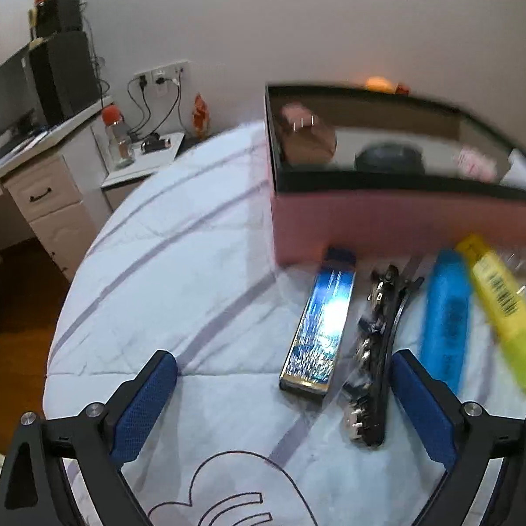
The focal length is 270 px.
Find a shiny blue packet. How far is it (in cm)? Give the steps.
Pixel: (319, 326)
Endpoints: (301, 316), (343, 329)
Size in pixels = sqrt((343 - 301)**2 + (329 - 316)**2) = 44 px
True size ~ 1.9 cm
Distance from the camera = focal length * true size / size in pixels = 270 * 1.9 / 44 = 11.7 cm
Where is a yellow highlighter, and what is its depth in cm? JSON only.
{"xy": [506, 308], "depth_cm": 10.7}
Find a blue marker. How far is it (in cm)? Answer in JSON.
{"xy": [446, 321], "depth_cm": 10.6}
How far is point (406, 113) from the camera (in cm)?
27.2
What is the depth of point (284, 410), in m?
0.098
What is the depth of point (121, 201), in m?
0.872
